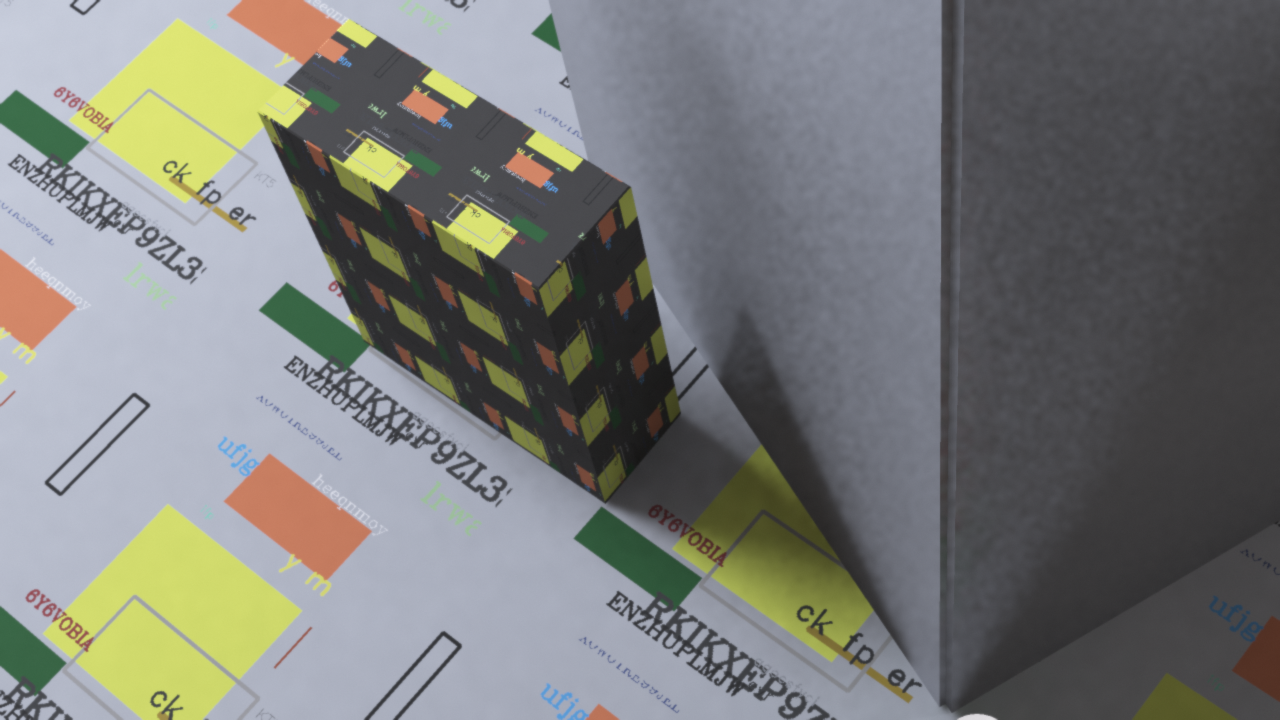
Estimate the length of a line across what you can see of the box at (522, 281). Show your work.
Physical size ≈ 25.6 cm
Edges: (263, 106), (674, 383)
Size in the image = √((674 − 263)² + (383 − 106)²) = 496 px
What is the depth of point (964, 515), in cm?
85.8
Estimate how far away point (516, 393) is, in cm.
107.9
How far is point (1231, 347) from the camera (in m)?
0.864
